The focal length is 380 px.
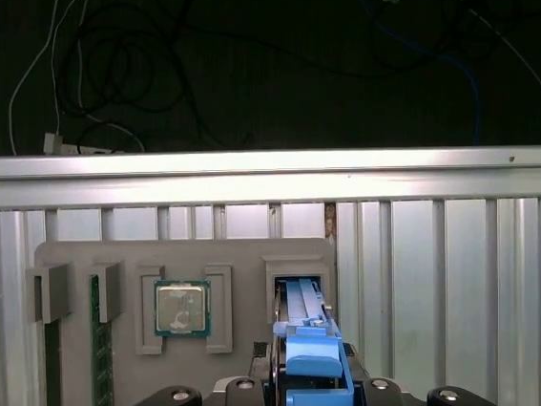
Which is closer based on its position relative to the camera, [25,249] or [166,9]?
[25,249]

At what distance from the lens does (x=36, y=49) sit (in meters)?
1.098

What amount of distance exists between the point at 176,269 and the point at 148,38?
1026 mm

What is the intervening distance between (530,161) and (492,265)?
0.080m

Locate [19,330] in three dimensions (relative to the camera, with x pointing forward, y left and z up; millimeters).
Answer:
(266, 177, -90)

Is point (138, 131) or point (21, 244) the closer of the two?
point (21, 244)

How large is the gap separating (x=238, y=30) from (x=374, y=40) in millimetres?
401

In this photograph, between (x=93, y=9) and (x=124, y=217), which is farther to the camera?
(x=93, y=9)

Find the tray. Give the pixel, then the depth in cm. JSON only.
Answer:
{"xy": [233, 255], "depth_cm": 25.9}

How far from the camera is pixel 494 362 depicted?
0.270 meters

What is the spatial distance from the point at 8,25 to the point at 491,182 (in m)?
1.326

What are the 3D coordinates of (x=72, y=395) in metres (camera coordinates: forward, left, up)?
(0.256, 0.135, -0.131)

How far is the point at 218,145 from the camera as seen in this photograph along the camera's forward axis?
1096mm

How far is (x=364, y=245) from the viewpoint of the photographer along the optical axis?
0.269 meters

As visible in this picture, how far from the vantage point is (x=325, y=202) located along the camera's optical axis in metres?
0.271

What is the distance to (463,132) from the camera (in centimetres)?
112.4

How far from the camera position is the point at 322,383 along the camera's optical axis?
0.405 ft

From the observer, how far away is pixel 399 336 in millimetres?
269
